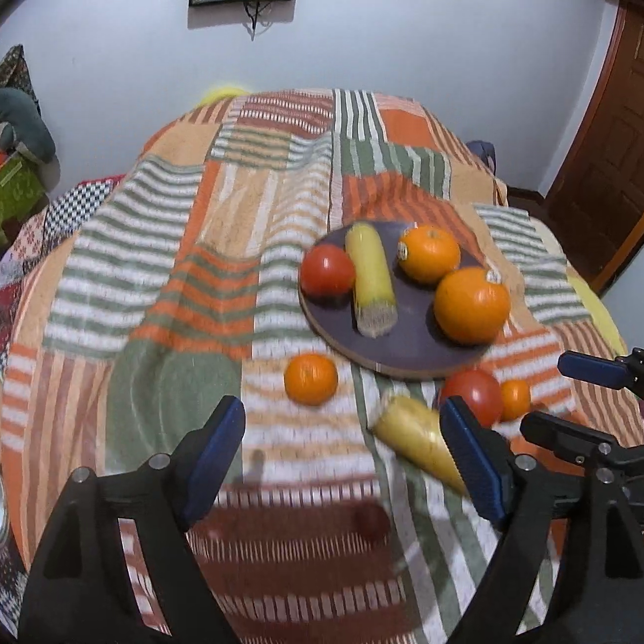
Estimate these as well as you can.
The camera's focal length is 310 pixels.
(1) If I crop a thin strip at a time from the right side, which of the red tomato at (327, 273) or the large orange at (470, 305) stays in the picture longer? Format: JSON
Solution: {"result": "the red tomato"}
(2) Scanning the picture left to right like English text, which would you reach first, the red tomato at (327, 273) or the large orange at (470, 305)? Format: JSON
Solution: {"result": "the red tomato"}
